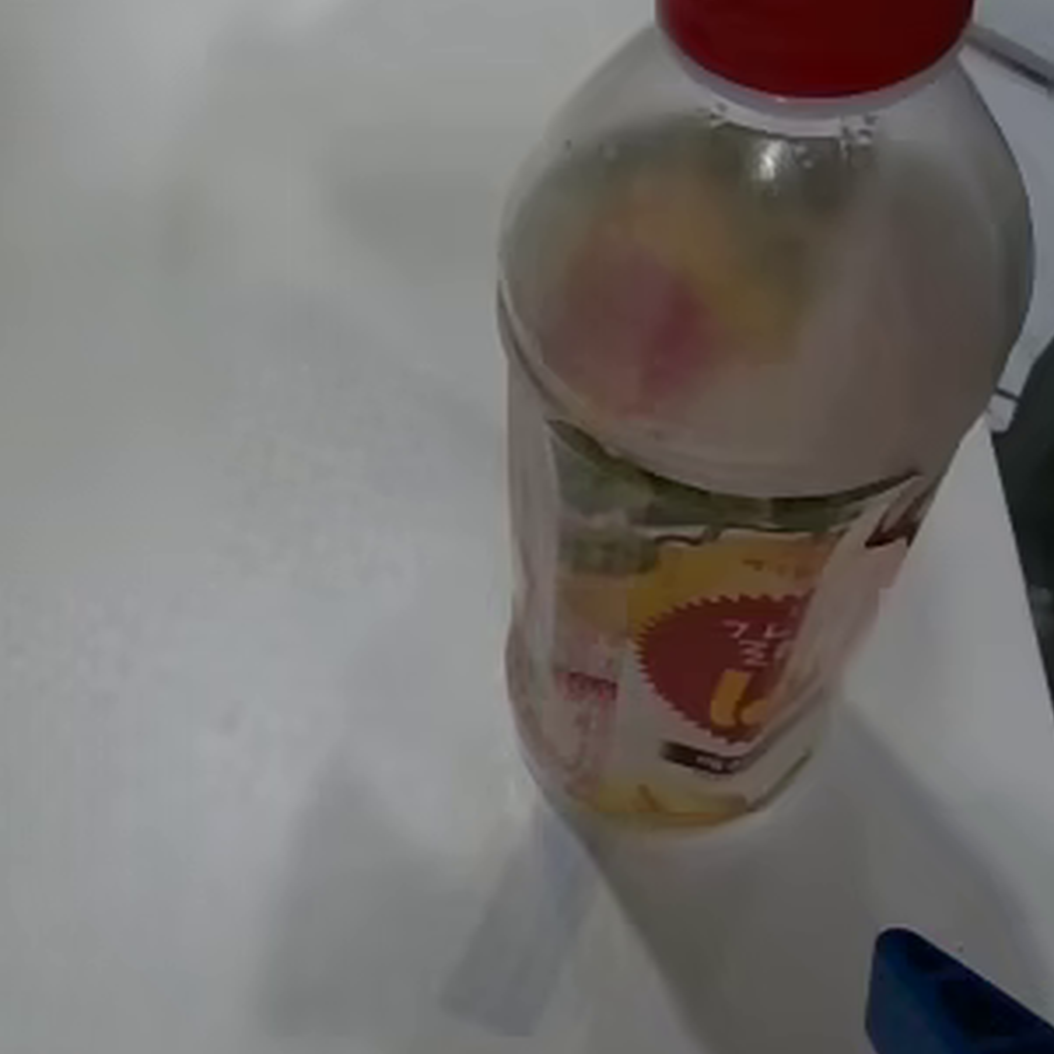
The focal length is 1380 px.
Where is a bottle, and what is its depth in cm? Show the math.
Position in the image: (740, 320)
Edges: (534, 160), (1001, 369)
Size in the image = √((1001 − 534)² + (369 − 160)²) = 512 px
Real size ≈ 6.3 cm
Depth = focal length × real size / size in the image = 1380 × 6.3 / 512 = 17.0 cm
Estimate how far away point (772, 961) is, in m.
0.280
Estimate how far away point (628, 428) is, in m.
0.171
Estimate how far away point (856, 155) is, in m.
0.146
